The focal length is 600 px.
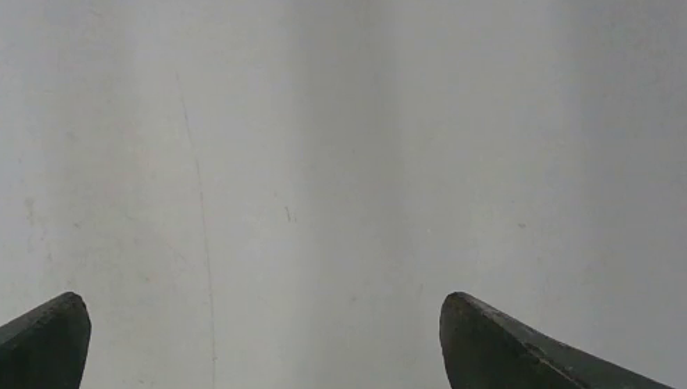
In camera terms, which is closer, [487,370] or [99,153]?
[487,370]

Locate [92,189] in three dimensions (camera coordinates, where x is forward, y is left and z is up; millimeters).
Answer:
(471, 207, 4)

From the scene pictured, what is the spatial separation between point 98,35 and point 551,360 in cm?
48.7

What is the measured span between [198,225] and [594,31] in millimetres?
290

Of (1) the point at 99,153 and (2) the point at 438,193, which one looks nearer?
(2) the point at 438,193

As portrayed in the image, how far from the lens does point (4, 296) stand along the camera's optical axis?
1.580 ft

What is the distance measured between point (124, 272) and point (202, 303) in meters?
0.07

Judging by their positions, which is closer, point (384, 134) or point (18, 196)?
point (384, 134)

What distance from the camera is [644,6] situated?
0.38 meters

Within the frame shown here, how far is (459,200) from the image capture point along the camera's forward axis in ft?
1.29

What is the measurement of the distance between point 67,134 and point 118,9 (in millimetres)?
113

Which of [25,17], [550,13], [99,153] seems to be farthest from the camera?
[25,17]

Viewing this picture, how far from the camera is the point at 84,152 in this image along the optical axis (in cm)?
47.8

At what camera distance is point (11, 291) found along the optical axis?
48.0 cm

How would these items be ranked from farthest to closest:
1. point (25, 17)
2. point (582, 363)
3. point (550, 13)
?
1. point (25, 17)
2. point (550, 13)
3. point (582, 363)

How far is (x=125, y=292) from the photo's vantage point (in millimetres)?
449

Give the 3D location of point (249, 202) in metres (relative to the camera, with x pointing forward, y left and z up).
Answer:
(0.432, 0.069, -0.006)

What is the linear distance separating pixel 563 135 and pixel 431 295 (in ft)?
0.41

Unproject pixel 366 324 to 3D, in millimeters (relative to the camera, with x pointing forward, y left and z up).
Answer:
(397, -14, -86)

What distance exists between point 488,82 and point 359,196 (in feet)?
0.36

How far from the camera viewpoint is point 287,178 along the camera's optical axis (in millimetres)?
427

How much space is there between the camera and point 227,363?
0.42m

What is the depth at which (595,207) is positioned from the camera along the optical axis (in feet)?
1.22
